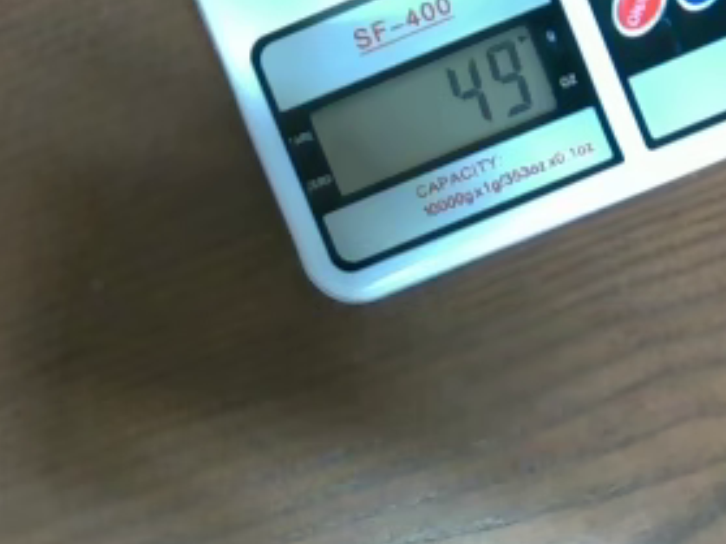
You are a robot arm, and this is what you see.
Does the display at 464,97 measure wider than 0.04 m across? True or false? false
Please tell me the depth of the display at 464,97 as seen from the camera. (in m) 0.184
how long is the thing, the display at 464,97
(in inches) 2.0
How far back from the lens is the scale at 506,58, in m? 0.184
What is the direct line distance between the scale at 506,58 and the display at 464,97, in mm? 12
